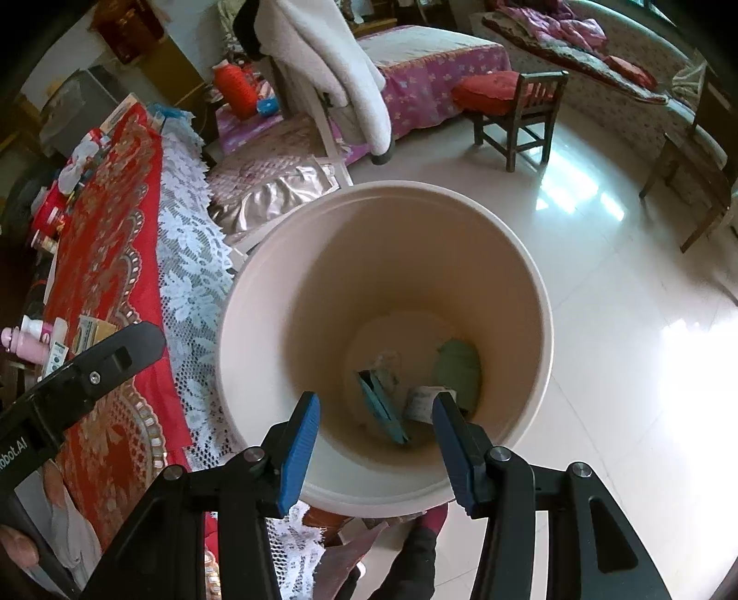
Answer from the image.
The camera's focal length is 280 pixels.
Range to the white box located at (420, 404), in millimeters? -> 339 mm.
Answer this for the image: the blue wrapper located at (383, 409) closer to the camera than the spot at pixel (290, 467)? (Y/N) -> N.
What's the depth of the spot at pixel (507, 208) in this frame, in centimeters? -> 96.5 cm.
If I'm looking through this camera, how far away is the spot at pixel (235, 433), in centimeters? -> 19.3 cm.
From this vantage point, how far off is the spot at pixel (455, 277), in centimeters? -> 30.0 cm.
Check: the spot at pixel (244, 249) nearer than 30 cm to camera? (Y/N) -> N.
